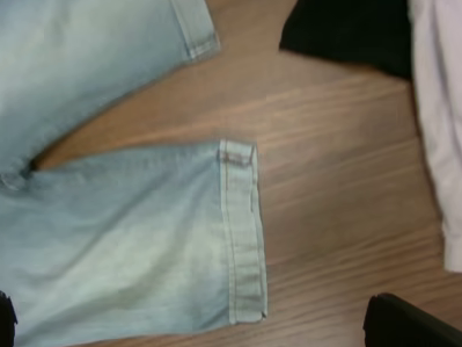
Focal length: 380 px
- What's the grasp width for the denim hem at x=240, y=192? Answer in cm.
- 3.7 centimetres.
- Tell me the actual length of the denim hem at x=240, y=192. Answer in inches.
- 7.2 inches.
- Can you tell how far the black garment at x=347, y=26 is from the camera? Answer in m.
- 0.359 metres.
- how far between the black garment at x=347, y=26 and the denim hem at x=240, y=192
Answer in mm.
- 191 millimetres.
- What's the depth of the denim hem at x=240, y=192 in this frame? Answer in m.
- 0.390 metres.
